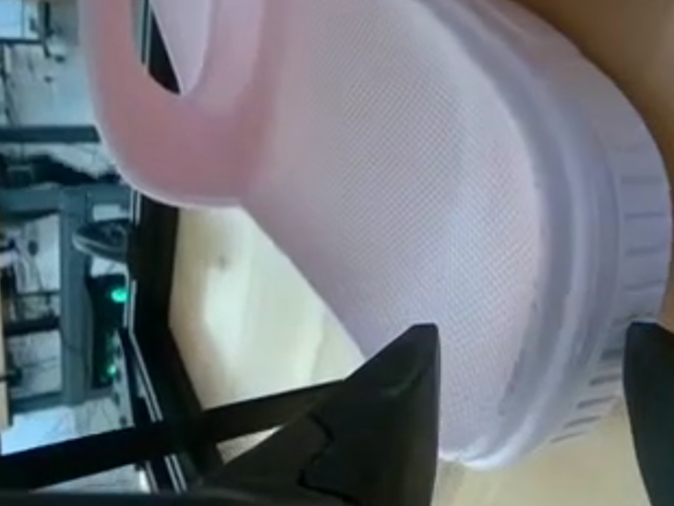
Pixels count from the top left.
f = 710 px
depth reading for the surface at (46, 210) - 329.5cm
the surface at (217, 302) to the pink slide located at (402, 214) straight line - 20.1cm
distance from camera to the pink slide located at (402, 214) - 16.9cm
the surface at (500, 18)/the surface at (217, 302) farther from lens - the surface at (217, 302)
